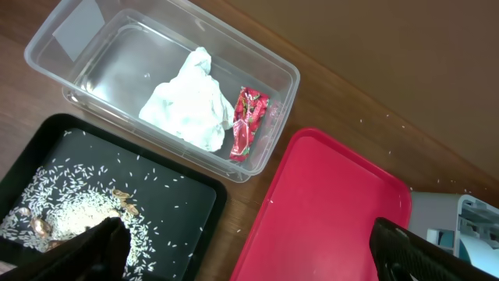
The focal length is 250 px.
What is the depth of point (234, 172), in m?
0.418
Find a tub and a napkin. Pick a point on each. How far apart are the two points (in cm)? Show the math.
Tub: pixel (288, 74), depth ≈ 39.4 cm
Napkin: pixel (187, 105), depth ≈ 39.4 cm
Offset across the image ≈ 16.5 cm
Depth offset = 39.4 − 39.4 = 0.0 cm
Distance = √(offset across the image² + depth offset²) = √(16.5² + 0.0²) = 16.5 cm
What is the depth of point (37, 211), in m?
0.338
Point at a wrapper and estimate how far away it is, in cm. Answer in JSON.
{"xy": [249, 121], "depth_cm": 44.6}
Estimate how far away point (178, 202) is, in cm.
39.5
